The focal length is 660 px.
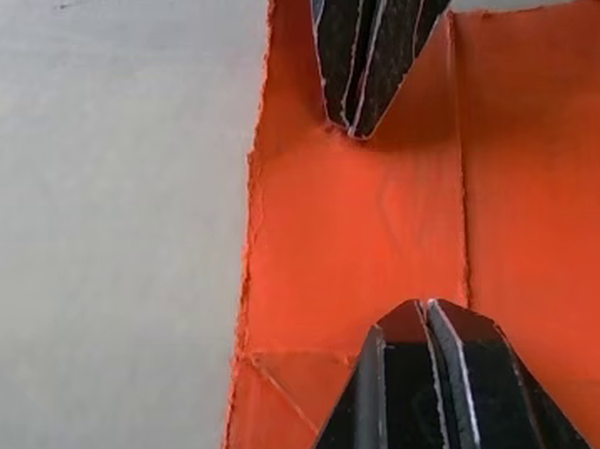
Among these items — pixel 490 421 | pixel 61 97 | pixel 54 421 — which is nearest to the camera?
pixel 490 421

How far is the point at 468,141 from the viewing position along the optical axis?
0.386 ft

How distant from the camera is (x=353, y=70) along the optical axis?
0.363 feet

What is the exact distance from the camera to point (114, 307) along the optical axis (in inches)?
4.33

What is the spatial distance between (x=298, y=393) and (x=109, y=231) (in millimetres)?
45

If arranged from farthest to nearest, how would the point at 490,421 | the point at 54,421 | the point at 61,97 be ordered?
the point at 61,97
the point at 54,421
the point at 490,421

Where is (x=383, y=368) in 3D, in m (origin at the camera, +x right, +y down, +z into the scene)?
(0.009, 0.016, 0.071)

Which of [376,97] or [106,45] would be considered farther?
[106,45]

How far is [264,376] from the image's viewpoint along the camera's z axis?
99mm

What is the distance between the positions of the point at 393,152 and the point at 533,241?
29 mm

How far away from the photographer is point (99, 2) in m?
0.147

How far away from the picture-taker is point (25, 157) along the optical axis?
0.128 m

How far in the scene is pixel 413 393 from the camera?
0.067 m

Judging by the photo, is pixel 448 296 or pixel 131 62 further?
pixel 131 62

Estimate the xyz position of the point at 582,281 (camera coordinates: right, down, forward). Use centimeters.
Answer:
(4.6, 0.9, 10.2)

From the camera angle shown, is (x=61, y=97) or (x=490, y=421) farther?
(x=61, y=97)

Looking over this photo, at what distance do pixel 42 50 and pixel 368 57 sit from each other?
71mm

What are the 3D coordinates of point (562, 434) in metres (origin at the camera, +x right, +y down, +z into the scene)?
(0.027, 0.022, 0.063)

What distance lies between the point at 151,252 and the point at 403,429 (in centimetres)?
6.4

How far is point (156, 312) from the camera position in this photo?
10.8cm

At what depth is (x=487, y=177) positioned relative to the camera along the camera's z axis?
113 mm

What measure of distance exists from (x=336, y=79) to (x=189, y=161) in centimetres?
3.1
